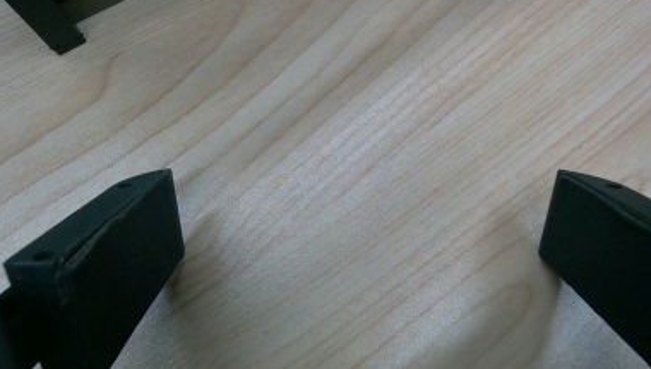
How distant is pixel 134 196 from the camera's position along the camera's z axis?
2.84 inches

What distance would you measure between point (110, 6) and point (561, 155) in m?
0.152

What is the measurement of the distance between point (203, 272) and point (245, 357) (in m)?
0.023

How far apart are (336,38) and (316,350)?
93mm

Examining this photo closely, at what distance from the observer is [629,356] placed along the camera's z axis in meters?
0.083

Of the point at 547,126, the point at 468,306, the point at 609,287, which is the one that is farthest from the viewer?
the point at 547,126

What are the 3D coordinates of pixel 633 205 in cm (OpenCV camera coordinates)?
(5.3, 0.4, 6.3)

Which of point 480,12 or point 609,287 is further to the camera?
point 480,12

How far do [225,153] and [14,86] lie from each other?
71 mm

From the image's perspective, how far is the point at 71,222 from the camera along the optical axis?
6.5 cm

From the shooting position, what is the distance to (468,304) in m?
0.088

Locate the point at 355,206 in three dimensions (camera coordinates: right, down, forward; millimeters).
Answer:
(8, 6, 98)

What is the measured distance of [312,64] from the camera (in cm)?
11.7

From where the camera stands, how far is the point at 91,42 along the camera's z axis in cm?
12.1

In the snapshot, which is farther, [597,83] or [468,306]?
[597,83]

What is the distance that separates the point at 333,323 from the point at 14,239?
0.272ft

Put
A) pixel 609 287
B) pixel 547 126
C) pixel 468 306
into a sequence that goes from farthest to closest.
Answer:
pixel 547 126 → pixel 468 306 → pixel 609 287

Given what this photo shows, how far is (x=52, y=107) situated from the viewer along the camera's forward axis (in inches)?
4.36

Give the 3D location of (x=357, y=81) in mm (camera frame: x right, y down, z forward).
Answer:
(10, -32, 114)

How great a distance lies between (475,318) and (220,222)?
0.067m

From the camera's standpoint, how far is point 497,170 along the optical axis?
10.3 cm

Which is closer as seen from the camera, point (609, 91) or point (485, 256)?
point (485, 256)

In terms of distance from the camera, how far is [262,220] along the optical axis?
0.097m
